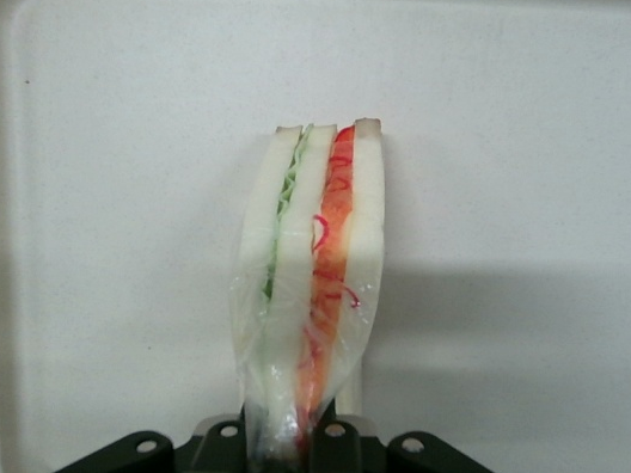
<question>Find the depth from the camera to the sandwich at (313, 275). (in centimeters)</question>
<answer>14.5</answer>
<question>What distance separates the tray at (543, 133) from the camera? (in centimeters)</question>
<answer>21.2</answer>
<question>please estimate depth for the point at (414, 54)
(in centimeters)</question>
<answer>21.0</answer>
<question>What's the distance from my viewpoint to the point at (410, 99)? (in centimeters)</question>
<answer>21.3</answer>
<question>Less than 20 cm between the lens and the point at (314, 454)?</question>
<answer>Yes</answer>
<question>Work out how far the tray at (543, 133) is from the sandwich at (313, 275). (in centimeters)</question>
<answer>13.9</answer>
